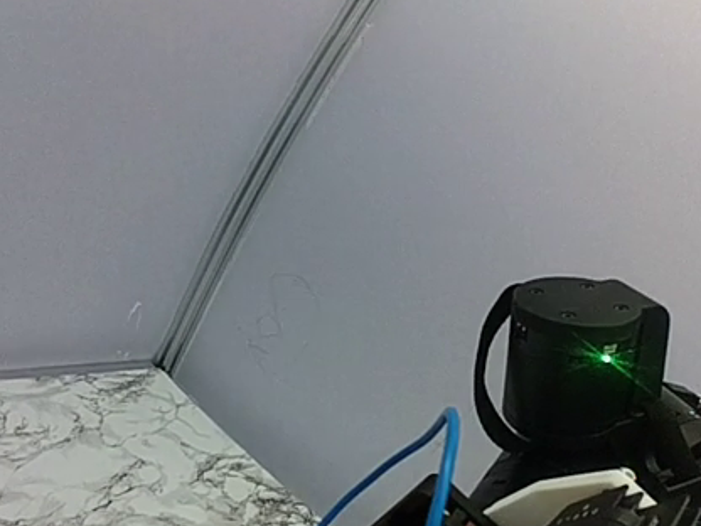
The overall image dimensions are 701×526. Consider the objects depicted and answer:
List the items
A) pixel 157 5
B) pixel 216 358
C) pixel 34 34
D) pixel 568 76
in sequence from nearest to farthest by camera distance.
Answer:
pixel 34 34 → pixel 157 5 → pixel 568 76 → pixel 216 358

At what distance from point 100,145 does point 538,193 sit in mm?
538

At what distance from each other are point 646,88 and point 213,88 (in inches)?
21.99

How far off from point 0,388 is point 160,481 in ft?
0.760

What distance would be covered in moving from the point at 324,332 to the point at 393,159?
0.264 m

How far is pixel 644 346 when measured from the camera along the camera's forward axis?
21.8 centimetres

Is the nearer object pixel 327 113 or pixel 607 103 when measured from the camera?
pixel 607 103

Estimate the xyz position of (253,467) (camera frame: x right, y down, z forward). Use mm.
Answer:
(-139, 284, 754)

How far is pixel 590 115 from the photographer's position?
66.2cm

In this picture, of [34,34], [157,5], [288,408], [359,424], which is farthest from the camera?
[288,408]

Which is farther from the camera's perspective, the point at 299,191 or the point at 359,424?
the point at 299,191

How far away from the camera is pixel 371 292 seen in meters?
0.780

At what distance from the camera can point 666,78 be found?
0.620 m

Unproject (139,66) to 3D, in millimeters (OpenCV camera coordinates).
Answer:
(-247, -227, 605)

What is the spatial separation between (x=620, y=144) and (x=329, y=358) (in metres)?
0.490

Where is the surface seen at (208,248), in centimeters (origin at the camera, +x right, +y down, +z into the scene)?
(-22.5, -2.4, 88.2)

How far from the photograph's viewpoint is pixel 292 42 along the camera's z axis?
2.564 feet

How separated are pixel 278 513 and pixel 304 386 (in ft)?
0.639

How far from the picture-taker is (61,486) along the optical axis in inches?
20.53

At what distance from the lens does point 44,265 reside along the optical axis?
63.9cm

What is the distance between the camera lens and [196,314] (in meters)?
0.908

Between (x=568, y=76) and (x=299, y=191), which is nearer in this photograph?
(x=568, y=76)

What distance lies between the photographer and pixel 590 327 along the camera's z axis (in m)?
0.205
